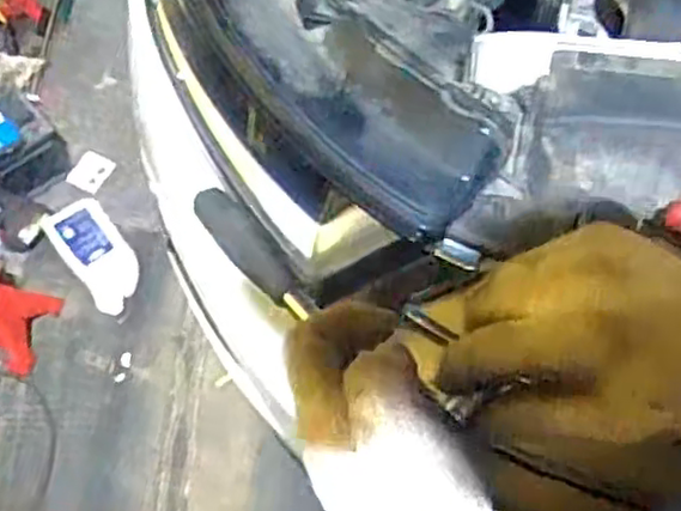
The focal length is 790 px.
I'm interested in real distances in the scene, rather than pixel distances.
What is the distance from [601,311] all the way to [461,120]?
33.7 centimetres

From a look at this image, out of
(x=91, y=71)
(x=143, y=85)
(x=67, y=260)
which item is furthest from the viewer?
(x=91, y=71)

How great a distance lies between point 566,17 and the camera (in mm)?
1003

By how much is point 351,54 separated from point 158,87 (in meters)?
0.308

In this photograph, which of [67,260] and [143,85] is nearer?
[143,85]

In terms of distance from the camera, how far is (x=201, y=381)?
62.47 inches

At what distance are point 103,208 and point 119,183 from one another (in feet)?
0.318

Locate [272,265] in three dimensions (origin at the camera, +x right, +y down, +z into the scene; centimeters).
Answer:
(-3.5, 0.5, 41.0)

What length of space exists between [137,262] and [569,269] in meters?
1.441

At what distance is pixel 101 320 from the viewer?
64.21 inches

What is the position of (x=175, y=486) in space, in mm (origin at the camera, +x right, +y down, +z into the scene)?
(-311, 434, 1482)

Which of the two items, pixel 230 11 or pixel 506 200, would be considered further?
pixel 230 11

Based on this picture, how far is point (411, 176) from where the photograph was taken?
0.650 meters

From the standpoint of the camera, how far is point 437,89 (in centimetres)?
65.2

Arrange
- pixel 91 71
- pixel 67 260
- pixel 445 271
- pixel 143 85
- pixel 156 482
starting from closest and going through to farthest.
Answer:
1. pixel 445 271
2. pixel 143 85
3. pixel 156 482
4. pixel 67 260
5. pixel 91 71

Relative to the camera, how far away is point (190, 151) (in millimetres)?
887

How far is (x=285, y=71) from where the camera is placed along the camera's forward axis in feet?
2.264

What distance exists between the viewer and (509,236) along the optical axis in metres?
0.626

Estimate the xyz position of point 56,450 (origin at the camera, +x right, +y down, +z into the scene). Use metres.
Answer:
(-0.538, 0.370, 1.488)

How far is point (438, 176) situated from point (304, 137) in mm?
119

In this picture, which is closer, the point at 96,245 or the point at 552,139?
the point at 552,139

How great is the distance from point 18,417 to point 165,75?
0.987 metres

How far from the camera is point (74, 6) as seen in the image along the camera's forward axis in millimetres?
2172
